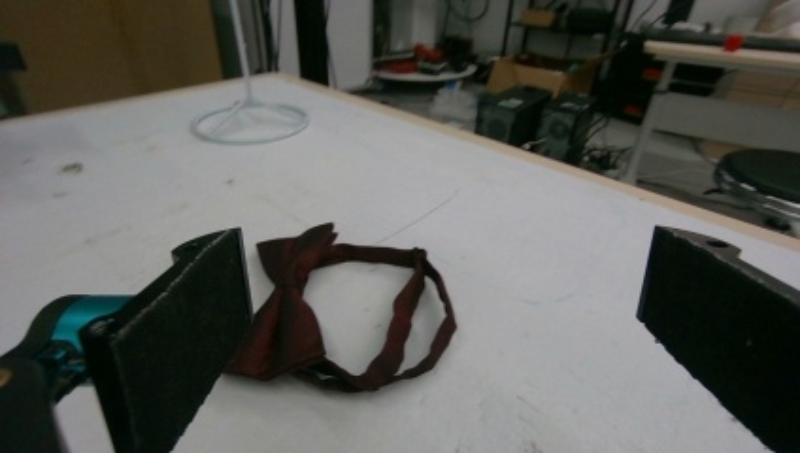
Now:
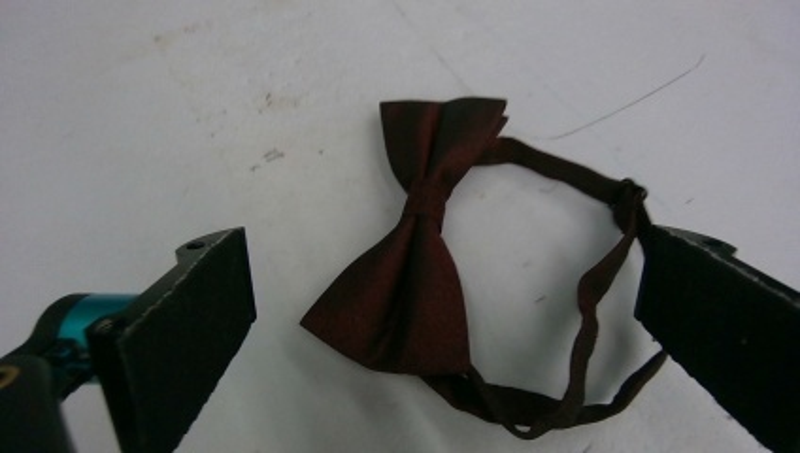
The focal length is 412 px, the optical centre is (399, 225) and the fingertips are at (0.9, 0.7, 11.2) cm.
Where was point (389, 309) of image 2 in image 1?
[272, 343]
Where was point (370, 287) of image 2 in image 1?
[259, 331]
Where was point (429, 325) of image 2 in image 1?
[296, 337]
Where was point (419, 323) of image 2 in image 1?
[290, 338]
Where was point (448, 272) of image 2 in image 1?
[305, 309]
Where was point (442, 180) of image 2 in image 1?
[298, 268]
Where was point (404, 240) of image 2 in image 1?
[277, 300]
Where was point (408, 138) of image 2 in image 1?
[275, 255]
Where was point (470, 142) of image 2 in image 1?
[314, 247]
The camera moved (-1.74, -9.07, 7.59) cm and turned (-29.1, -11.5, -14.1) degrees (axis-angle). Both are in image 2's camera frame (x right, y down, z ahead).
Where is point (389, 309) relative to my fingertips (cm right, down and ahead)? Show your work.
Match in image 1: (272, 343)
Lens distortion: small
With the camera's turn undone = (272, 343) rotated by (29.1, 11.5, 14.1) degrees = (361, 107)
Shift in y = 107 − 309 = -202 px
Pixels from centre = 107 − 225 = -118 px
Depth = (focal length × move down − pixels from centre × move ahead) / shift = (412 × (-9.07) − (-118) × 7.59) / (-202) = (-3736.84 − (-895.62)) / (-202) = -2841.22 / (-202) = 14.1 cm
Right of the camera = (x − centre x) × depth / focal length = (389 − 399) × 14.1 / 412 = -0.3 cm
Down from the camera = (y − centre y) × depth / focal length = (309 − 225) × 14.1 / 412 = 2.9 cm
From the fingertips = (right, down, depth) − fingertips = (-0.3, 2.9, 14.1) − (0.9, 0.7, 11.2) = (-1.2, 2.2, 2.9) cm
Between the fingers? no
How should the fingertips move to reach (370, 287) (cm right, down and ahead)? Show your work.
Match in image 1: (259, 331)
Lens distortion: small
With the camera's turn undone = (259, 331) rotated by (29.1, 11.5, 14.1) degrees = (351, 92)
Shift in y = 92 − 287 = -195 px
Pixels from centre = 92 − 225 = -133 px
Depth = (focal length × move down − pixels from centre × move ahead) / shift = (412 × (-9.07) − (-133) × 7.59) / (-195) = (-3736.84 − (-1009.47)) / (-195) = -2727.37 / (-195) = 14.0 cm
Right of the camera = (x − centre x) × depth / focal length = (370 − 399) × 14.0 / 412 = -1.0 cm
Down from the camera = (y − centre y) × depth / focal length = (287 − 225) × 14.0 / 412 = 2.1 cm
From the fingertips = (right, down, depth) − fingertips = (-1.0, 2.1, 14.0) − (0.9, 0.7, 11.2) = (-1.9, 1.4, 2.8) cm
Between the fingers? no
